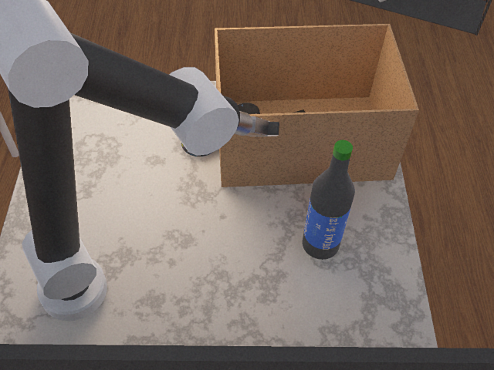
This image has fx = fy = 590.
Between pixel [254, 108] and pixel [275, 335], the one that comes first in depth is pixel [275, 335].
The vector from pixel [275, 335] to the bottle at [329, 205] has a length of 262 millimetres.
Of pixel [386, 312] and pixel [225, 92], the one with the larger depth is pixel [225, 92].
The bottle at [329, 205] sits 1022 millimetres from the camera.
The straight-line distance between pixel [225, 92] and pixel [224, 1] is 1584 millimetres.
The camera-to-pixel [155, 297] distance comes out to 1112 millimetres.
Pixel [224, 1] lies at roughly 2835 millimetres from the camera.
